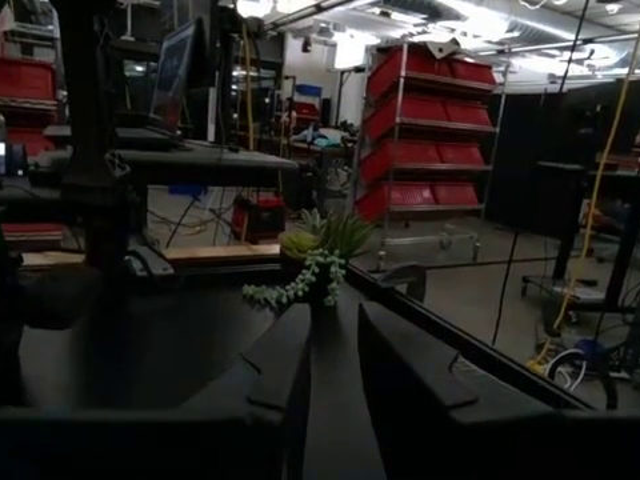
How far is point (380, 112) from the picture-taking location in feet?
11.142

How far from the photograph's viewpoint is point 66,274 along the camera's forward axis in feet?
1.123

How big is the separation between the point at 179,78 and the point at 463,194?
3291mm

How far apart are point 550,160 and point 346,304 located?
2970 mm

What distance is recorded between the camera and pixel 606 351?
2192mm

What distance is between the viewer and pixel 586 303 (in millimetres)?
2711

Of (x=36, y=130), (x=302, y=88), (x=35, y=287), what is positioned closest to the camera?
(x=35, y=287)

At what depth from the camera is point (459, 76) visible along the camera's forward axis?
3429 mm

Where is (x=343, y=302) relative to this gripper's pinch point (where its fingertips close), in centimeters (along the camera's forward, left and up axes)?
(51.0, -2.9, -6.9)

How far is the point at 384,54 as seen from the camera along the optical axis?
10.915ft

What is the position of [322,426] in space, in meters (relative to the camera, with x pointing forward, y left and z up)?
(0.357, -0.001, -0.153)

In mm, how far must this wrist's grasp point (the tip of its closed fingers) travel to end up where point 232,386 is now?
49

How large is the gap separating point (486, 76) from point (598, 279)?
1.764 m

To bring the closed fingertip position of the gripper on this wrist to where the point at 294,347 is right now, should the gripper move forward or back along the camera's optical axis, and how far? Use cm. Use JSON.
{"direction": "back", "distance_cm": 3.2}

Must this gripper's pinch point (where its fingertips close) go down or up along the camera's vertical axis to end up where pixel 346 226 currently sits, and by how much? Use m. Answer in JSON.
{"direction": "up", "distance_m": 0.039}

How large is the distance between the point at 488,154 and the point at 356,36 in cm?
220.7

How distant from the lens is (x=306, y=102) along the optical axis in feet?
16.748

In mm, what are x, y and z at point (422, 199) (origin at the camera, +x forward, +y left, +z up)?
(3624, -826, 331)

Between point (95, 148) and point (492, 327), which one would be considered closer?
point (95, 148)

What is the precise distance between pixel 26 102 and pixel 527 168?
338.0cm

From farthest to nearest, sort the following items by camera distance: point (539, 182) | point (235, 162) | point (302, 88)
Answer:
point (302, 88)
point (539, 182)
point (235, 162)

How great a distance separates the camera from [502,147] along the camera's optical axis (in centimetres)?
383.2

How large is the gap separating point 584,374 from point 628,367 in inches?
11.78

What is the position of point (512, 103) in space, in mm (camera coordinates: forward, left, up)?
(3725, -1595, 1138)

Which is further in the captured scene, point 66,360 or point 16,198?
point 16,198

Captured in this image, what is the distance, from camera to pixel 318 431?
351 millimetres

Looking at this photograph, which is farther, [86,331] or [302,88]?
[302,88]
